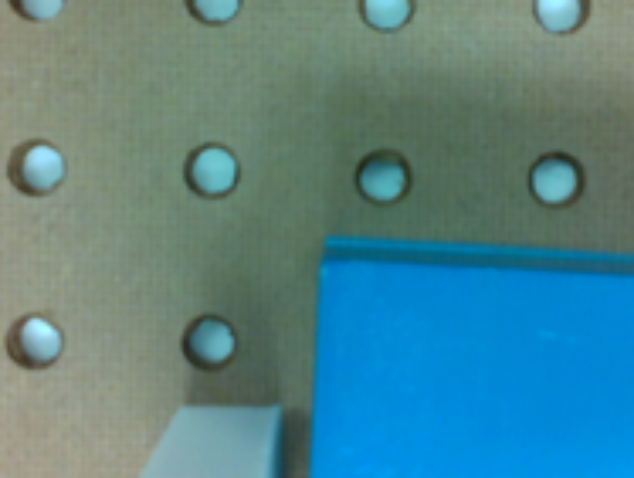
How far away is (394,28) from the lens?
0.491 ft

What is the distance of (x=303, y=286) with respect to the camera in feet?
0.502

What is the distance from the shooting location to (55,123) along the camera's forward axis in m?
0.151

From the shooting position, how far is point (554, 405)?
0.125 m

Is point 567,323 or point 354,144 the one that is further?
point 354,144

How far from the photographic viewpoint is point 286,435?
15.6 centimetres

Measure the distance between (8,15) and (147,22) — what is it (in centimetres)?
2.0

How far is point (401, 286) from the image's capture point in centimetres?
12.4

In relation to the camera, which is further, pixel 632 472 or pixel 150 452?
pixel 150 452

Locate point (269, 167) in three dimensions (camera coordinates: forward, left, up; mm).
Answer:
(151, 7, 10)

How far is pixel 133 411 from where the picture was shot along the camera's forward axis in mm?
155

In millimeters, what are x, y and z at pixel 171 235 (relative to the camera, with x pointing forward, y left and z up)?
(152, 21, 1)

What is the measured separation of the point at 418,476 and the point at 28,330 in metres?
0.064

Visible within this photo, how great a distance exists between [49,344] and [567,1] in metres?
0.091

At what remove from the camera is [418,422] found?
4.93 inches

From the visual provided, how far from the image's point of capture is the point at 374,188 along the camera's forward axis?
0.154m

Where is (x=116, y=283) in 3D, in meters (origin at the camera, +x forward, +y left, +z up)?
(0.153, 0.029, -0.006)

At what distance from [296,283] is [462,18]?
0.149 ft

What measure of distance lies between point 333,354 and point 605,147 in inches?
2.16

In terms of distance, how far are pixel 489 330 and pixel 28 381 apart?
7.0cm
